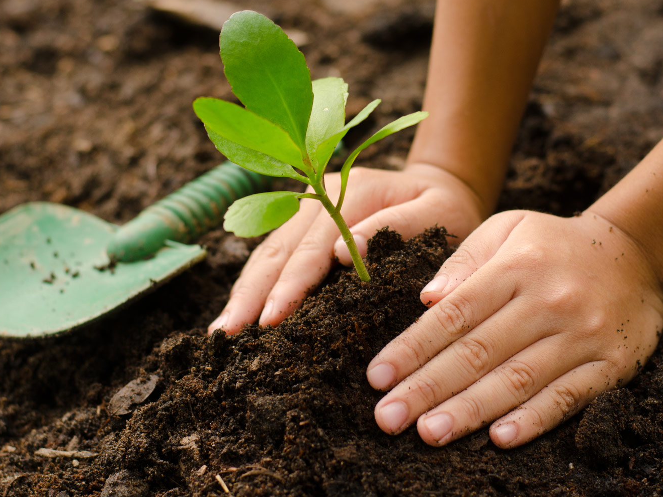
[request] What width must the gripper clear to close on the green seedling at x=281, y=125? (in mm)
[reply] ~104 mm.
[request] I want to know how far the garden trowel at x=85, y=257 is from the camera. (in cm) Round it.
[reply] ~41 cm.
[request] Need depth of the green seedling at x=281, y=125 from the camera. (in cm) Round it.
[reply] ~27 cm.
